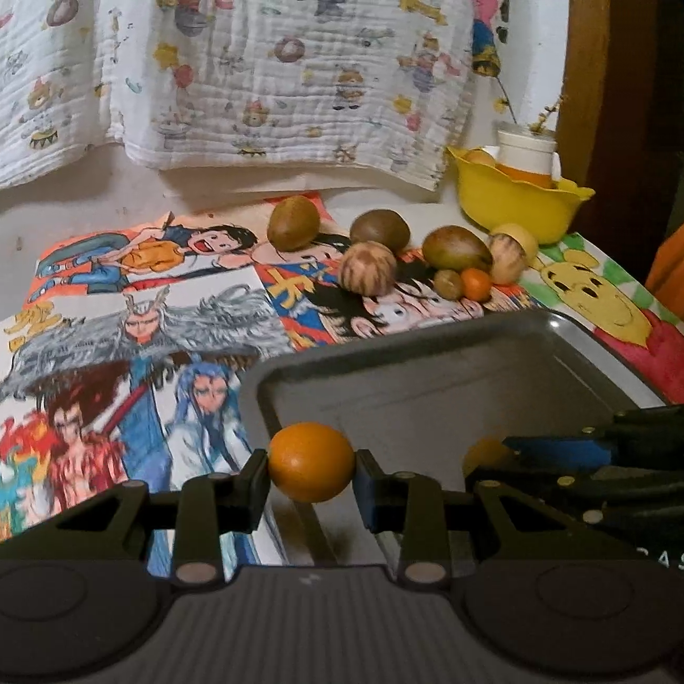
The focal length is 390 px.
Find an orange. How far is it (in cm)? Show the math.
Location: (311, 459)
Opposite edges: (311, 422), (311, 502)
Size in the image = 502 - 422 = 80 px
Actual size ≈ 3.0 cm
Depth = focal length × actual size / size in the image = 390 × 3.0 / 80 = 14.6 cm
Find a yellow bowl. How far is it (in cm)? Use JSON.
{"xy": [495, 200], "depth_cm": 42.5}
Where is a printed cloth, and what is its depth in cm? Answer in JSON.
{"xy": [177, 58], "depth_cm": 27.5}
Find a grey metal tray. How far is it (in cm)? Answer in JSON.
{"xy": [413, 398], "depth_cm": 24.7}
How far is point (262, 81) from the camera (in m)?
0.35
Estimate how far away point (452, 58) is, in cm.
37.0
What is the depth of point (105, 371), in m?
0.24
